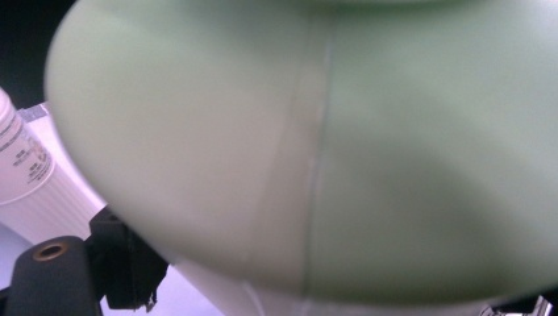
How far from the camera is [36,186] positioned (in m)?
0.19

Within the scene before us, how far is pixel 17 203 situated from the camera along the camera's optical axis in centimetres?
18.9

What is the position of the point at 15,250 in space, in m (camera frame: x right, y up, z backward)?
(-0.252, -0.089, -0.273)

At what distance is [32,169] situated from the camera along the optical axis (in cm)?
18.3

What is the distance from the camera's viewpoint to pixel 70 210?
22.8 centimetres

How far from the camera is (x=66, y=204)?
0.731ft

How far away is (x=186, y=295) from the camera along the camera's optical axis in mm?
258

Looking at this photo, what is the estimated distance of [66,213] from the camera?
0.23 metres

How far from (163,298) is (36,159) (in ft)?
0.51

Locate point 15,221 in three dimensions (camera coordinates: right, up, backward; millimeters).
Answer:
(-188, -45, -203)

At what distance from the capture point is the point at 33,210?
20.0 cm
